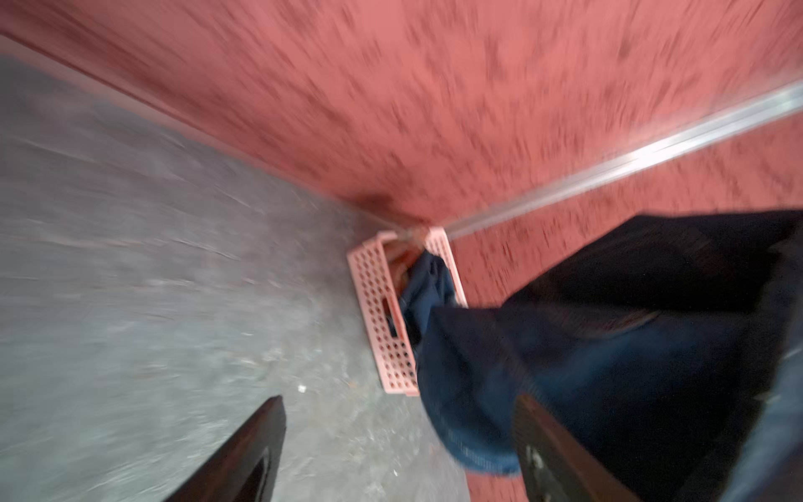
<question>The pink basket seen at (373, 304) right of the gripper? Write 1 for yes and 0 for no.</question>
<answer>0</answer>
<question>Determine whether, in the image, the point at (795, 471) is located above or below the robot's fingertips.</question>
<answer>below</answer>
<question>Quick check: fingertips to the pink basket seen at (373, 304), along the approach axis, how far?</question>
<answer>13.0 inches</answer>
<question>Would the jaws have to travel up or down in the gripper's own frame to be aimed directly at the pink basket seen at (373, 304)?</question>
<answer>down</answer>
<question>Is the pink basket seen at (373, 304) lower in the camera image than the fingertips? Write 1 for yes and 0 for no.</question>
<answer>0</answer>
